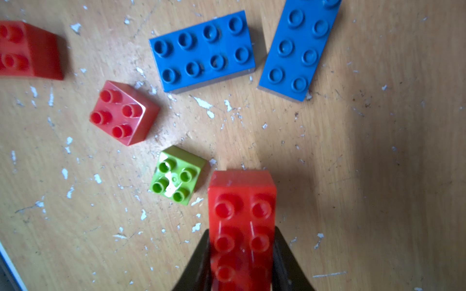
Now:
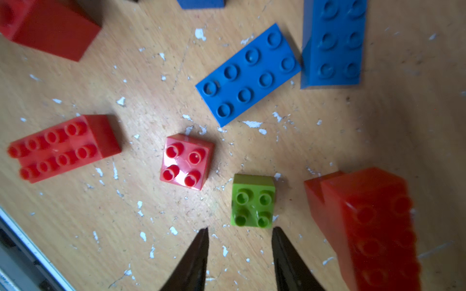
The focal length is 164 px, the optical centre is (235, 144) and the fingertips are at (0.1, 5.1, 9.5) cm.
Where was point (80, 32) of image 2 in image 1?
out of view
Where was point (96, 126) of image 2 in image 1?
[39, 42]
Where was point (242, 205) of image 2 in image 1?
[164, 174]
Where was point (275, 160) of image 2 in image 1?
[215, 146]
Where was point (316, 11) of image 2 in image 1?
[283, 15]
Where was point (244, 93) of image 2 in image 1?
[194, 67]
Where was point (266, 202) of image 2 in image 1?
[187, 179]
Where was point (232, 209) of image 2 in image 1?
[154, 175]
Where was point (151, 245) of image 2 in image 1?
[70, 185]
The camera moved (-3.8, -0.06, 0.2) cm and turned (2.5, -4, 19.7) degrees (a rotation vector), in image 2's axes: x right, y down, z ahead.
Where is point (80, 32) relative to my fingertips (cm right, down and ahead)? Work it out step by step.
Match in image 1: out of view, so can't triangulate
Estimated depth ~ 11.3 cm
Right of the camera ~ -10.8 cm
Down from the camera ~ -7.2 cm
Offset = (right, down, depth) - fingertips = (-10.8, -7.2, 11.3) - (0.1, 5.1, 9.5) = (-10.9, -12.3, 1.8) cm
Is that point where the fingertips would close? no
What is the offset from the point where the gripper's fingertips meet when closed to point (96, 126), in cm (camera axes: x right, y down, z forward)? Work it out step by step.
Match in image 1: (39, 42)
Lens distortion: small
With the camera's turn undone = (39, 42) rotated by (-2.5, 4, -19.7) degrees = (48, 122)
Parallax in x = 48 - 96 = -48 px
Pixels from centre = 48 - 235 = -187 px
Depth = (focal length * move right - pixels from centre * move ahead) / parallax = (164 * (-3.8) - (-187) * 0.2) / (-48) = (-623.2 - (-37.4)) / (-48) = -585.8 / (-48) = 12.2 cm
Right of the camera ~ -10.4 cm
Down from the camera ~ -1.2 cm
Offset = (right, down, depth) - fingertips = (-10.4, -1.2, 12.2) - (0.1, 5.1, 9.5) = (-10.5, -6.3, 2.7) cm
Is that point where the fingertips would close? no
